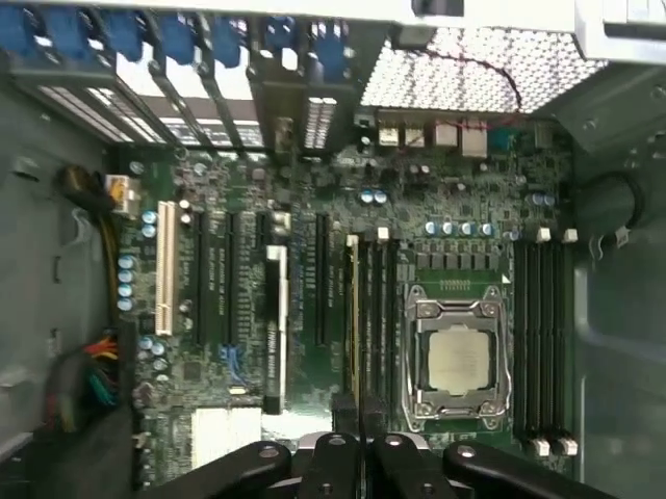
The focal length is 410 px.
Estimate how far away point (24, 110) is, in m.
0.186
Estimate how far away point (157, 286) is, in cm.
26.1
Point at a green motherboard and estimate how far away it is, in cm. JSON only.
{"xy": [295, 283], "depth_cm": 28.3}
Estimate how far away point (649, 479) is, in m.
0.237
